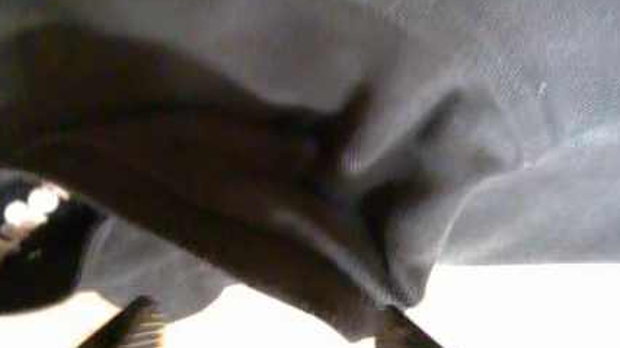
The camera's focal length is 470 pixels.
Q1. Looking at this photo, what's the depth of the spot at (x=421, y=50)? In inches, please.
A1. around 5.1 inches

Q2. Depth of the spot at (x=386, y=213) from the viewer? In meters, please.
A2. around 0.160 meters

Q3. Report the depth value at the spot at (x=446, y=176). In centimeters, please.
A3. around 15.5 centimeters

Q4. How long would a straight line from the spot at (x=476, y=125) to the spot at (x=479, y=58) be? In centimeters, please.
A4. around 2.2 centimeters

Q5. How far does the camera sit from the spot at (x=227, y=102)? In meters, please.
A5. around 0.135 meters

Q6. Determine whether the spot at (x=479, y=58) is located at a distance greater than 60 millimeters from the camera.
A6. yes

